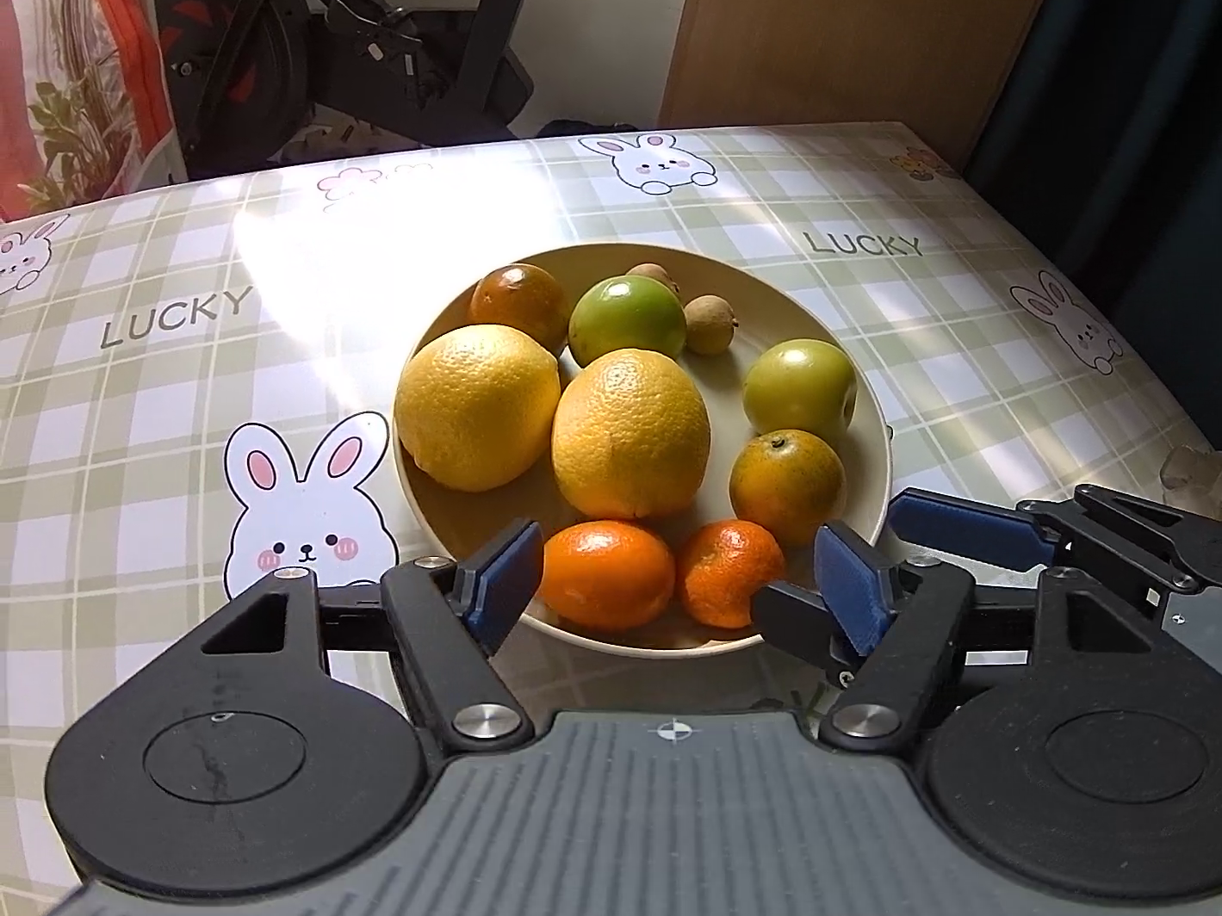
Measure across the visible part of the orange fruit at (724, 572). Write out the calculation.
Physical span ≈ 3.7 cm
Endpoints: (694, 617), (757, 525)
Apparent span = √((757 - 694)² + (617 - 525)²) = 112 px
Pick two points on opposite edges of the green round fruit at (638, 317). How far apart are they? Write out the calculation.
Physical span ≈ 4.6 cm
Endpoints: (569, 324), (684, 313)
Apparent span = √((684 - 569)² + (324 - 313)²) = 116 px
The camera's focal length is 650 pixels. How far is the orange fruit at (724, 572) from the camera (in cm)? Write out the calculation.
Distance = focal length · physical span / apparent span = 650 · 3.7 / 112 = 21.5 cm
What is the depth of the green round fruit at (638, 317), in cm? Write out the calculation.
Distance = focal length · physical span / apparent span = 650 · 4.6 / 116 = 25.8 cm
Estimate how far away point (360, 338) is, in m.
0.270
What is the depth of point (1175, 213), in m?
0.376
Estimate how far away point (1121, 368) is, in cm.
37.5
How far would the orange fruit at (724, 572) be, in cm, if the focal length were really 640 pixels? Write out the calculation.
Distance = focal length · physical span / apparent span = 640 · 3.7 / 112 = 21.1 cm
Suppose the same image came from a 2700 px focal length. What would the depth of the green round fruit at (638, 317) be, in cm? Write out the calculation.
Distance = focal length · physical span / apparent span = 2700 · 4.6 / 116 = 107.1 cm
